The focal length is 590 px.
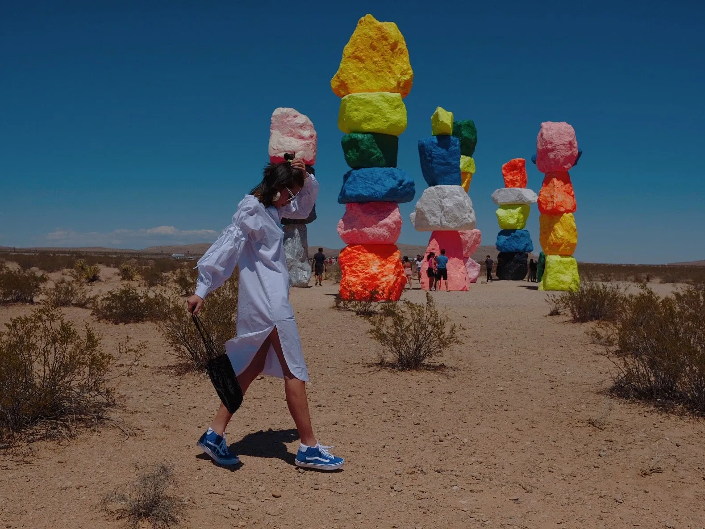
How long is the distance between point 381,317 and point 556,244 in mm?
9324

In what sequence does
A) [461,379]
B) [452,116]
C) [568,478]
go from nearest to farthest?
[568,478] < [461,379] < [452,116]

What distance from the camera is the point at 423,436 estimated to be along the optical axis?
458 cm

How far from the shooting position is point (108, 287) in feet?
58.4

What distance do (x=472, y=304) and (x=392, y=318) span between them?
333 centimetres

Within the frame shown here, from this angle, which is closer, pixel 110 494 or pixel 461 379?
pixel 110 494

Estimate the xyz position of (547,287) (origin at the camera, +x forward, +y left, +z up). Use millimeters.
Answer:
(17680, -5911, -710)

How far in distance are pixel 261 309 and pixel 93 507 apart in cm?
135

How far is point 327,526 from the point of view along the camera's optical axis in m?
3.08

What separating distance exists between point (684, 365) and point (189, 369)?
483 cm

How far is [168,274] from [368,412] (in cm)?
2325

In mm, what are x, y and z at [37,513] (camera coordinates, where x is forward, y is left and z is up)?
(2974, 1581, -1246)

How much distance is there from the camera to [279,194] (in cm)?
373

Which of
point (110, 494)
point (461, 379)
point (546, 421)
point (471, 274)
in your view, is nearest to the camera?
point (110, 494)

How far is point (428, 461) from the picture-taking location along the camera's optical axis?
4061mm

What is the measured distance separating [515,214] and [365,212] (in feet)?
44.7

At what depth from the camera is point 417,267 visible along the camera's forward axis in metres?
26.1

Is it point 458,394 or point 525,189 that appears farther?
point 525,189

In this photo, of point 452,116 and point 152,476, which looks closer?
point 152,476

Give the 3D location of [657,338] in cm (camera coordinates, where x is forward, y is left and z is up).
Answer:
(566, -298, -73)

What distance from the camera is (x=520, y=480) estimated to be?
12.3 feet

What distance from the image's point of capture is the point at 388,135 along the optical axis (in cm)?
1311

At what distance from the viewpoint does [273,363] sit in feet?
12.1
